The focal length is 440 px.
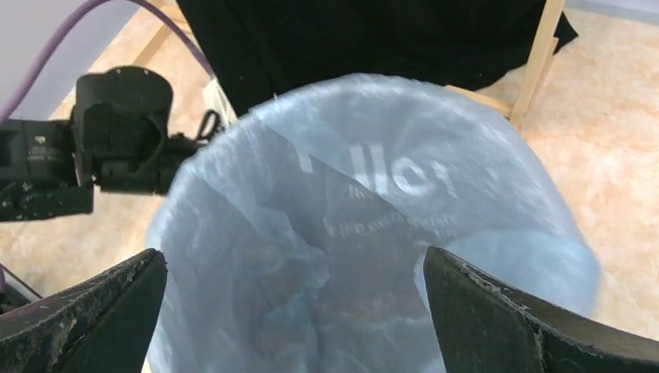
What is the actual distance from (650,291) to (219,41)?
0.495 metres

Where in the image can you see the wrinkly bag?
[353, 241]

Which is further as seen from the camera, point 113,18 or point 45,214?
point 113,18

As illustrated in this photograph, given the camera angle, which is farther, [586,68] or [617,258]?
[586,68]

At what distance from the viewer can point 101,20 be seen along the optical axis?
0.813 meters

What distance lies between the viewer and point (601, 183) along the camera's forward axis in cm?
51.3

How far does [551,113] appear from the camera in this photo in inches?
22.15

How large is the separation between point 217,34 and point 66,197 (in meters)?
0.190

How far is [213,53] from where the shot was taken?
40.5cm

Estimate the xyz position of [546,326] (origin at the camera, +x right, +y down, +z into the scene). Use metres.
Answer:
(0.040, 0.026, 0.082)

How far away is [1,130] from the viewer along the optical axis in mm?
313

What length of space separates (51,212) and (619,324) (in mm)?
542

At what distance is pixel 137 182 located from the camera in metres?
0.362

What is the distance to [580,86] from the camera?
1.878ft

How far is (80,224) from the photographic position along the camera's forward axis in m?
0.620

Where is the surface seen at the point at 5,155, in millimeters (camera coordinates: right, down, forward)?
(-241, -23, 309)

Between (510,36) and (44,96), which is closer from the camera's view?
(510,36)

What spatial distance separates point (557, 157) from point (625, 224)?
0.102 metres
